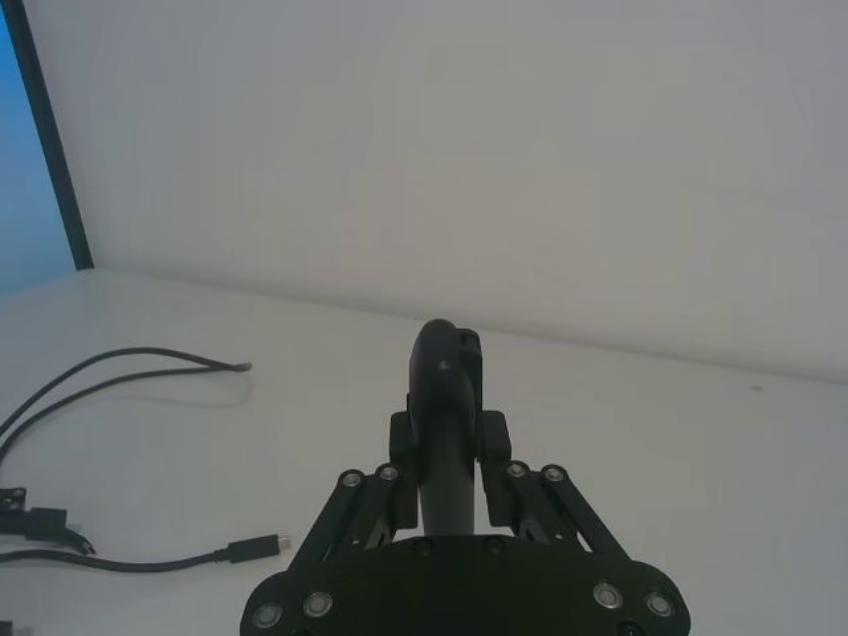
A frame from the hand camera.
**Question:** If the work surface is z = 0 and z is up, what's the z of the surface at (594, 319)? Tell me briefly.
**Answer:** Relative to the work surface, the height of the surface at (594, 319) is 2.4 centimetres.

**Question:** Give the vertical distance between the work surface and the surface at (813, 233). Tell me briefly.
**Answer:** Measured up from the work surface, the surface at (813, 233) is at 13.7 centimetres.

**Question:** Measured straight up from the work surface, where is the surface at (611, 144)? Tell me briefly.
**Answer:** The surface at (611, 144) is 20.3 centimetres above the work surface.

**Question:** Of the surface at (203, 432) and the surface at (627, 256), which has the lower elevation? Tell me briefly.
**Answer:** Of the surface at (203, 432) and the surface at (627, 256), the surface at (203, 432) is lower.

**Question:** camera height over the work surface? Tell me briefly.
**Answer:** The lens's height over the work surface is 26.1 centimetres.

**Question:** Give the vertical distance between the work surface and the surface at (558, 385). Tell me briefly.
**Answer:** The surface at (558, 385) is 0.0 centimetres above the work surface.

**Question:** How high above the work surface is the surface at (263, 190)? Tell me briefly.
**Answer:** The surface at (263, 190) is 13.1 centimetres above the work surface.

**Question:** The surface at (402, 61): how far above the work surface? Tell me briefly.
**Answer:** The surface at (402, 61) is 27.1 centimetres above the work surface.

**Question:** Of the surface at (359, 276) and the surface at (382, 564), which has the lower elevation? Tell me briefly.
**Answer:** The one that's lower is the surface at (359, 276).

